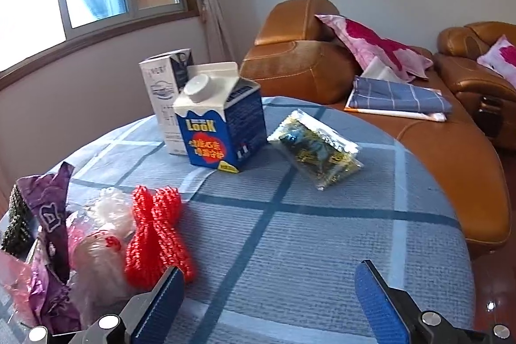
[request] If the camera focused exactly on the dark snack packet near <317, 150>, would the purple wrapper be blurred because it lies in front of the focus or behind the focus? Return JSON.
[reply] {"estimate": "in front of the focus"}
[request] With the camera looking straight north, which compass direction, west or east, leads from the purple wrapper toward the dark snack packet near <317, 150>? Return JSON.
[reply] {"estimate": "east"}
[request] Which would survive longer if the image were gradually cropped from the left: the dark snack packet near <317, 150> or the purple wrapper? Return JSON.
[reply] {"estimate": "the dark snack packet"}
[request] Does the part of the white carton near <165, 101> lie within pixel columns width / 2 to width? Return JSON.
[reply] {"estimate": "no"}
